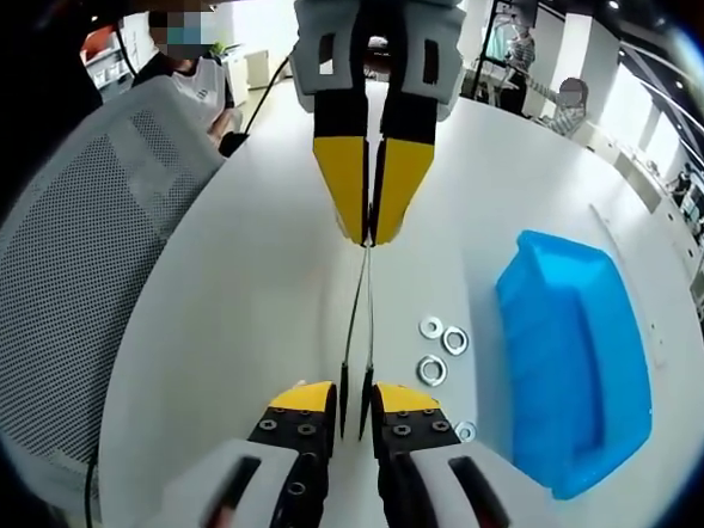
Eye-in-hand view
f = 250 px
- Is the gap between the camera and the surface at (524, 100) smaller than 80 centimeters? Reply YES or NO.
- NO
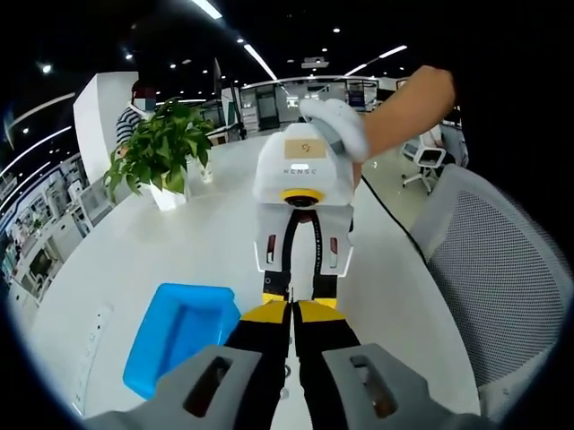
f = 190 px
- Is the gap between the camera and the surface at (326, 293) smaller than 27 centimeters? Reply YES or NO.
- YES
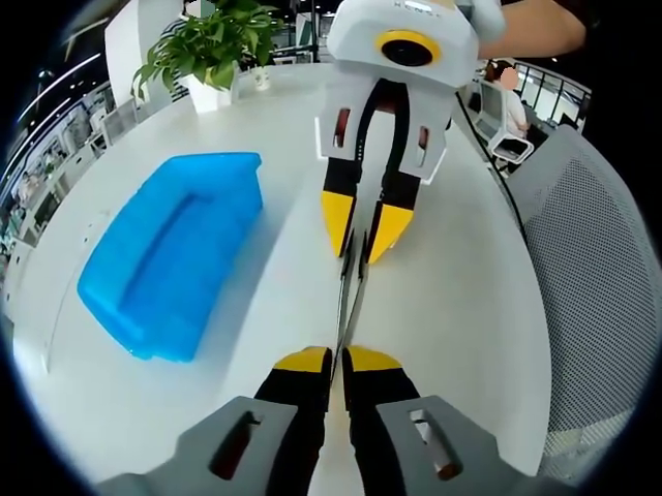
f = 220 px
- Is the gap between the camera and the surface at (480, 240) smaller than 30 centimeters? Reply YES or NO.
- YES
